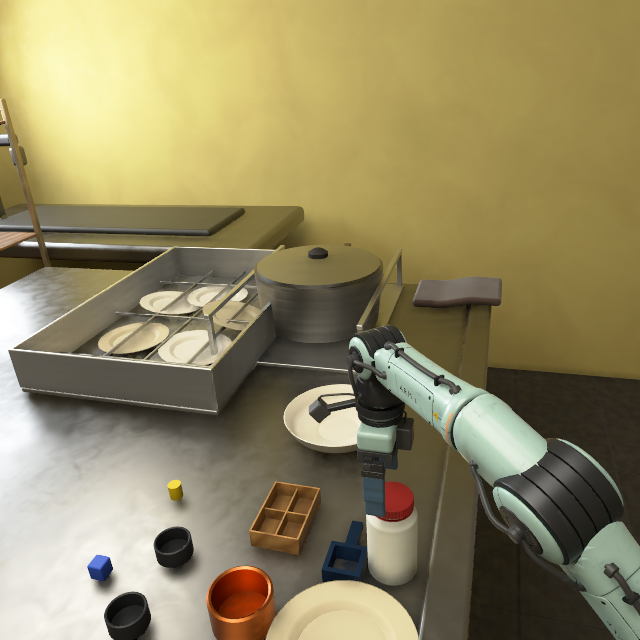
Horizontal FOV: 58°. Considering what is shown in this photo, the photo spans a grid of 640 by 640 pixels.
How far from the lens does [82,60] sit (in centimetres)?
322.2

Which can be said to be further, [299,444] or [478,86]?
[478,86]

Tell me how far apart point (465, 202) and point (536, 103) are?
552mm

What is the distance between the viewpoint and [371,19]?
2722 millimetres

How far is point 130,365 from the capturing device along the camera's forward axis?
4.589 feet

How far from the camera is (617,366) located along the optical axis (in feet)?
10.139

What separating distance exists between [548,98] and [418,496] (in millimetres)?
2229

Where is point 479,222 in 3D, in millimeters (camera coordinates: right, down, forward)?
(820, -501, 2977)

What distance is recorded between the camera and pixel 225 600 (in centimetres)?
90.9

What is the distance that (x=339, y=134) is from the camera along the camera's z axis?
2.991 meters

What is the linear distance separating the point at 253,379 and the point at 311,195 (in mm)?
1846

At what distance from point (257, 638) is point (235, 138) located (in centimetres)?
276.1

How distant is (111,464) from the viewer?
124.8 cm

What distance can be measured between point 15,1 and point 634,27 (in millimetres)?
3139

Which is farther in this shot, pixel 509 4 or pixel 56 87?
pixel 56 87

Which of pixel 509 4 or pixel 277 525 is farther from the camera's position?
pixel 509 4

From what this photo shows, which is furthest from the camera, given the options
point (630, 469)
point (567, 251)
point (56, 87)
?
point (56, 87)

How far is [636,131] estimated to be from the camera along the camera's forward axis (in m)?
2.607

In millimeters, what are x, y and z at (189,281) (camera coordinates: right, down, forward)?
(-497, -147, 2205)

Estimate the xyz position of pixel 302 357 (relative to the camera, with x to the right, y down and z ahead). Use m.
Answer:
(-0.048, 0.104, 1.604)

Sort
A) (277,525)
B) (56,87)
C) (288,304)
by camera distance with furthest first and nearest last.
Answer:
(56,87)
(288,304)
(277,525)

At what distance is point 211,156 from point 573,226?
195.3cm

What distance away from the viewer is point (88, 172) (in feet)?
11.544
